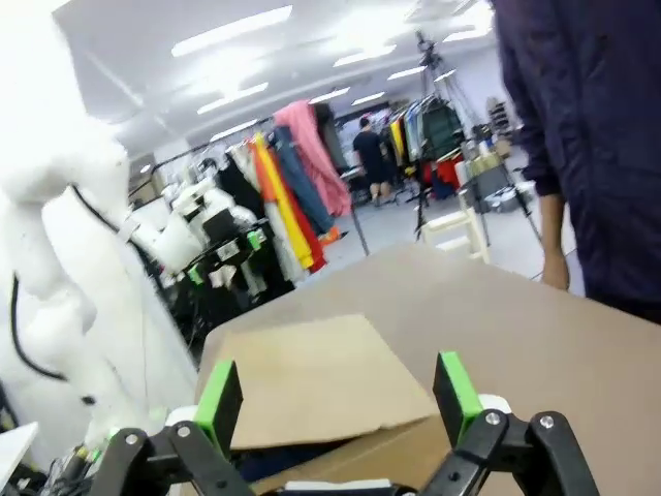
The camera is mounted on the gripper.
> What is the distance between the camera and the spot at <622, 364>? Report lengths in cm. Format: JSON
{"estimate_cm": 30.0}
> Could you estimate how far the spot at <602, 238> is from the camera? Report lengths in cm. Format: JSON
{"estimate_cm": 44.2}
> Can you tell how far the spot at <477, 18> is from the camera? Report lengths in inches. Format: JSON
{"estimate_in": 176.5}
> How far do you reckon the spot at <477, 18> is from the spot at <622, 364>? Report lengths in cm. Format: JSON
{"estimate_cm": 584.2}
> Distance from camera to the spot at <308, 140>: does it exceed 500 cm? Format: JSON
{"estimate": false}
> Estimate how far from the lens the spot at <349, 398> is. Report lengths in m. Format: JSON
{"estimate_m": 0.324}
